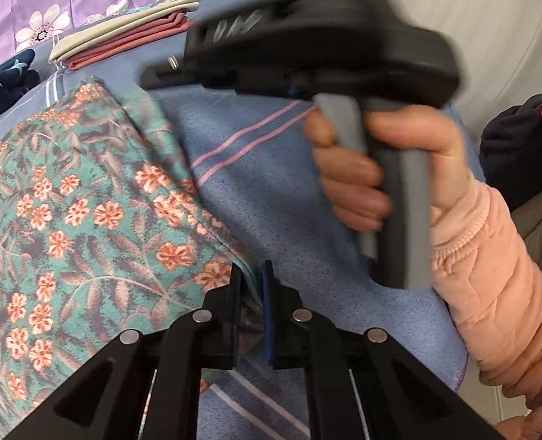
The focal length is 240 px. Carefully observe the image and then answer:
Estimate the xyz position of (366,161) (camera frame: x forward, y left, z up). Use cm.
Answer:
(9.9, -4.2, 2.5)

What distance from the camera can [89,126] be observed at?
0.147 meters

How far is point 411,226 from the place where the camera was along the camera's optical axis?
0.316 feet

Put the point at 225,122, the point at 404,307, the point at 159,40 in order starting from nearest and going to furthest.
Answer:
the point at 404,307
the point at 225,122
the point at 159,40

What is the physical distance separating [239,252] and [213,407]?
0.280 feet

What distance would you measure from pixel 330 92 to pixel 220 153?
0.308 ft

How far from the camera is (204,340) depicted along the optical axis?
2.69 inches

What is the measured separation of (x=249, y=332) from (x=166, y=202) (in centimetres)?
8.5

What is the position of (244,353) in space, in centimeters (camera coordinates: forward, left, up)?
(11.1, 1.3, -7.0)

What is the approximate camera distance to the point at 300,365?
0.215ft

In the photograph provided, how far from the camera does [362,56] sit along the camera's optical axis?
2.69 inches

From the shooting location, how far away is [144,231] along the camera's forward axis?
0.407ft

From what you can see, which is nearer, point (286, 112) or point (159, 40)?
point (286, 112)

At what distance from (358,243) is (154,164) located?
14.3 centimetres

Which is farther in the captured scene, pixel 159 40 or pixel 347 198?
pixel 159 40

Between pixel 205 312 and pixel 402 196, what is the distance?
9.3 centimetres

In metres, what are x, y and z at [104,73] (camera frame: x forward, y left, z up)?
(0.191, 0.190, 0.168)

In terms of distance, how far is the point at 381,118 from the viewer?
8.4cm

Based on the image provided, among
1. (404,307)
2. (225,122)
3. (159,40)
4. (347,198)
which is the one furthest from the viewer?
(159,40)

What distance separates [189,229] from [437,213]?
136 millimetres

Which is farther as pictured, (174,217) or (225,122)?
(225,122)

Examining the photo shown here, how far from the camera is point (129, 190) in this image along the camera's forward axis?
13.2 cm

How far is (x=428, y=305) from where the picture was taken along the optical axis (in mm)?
141
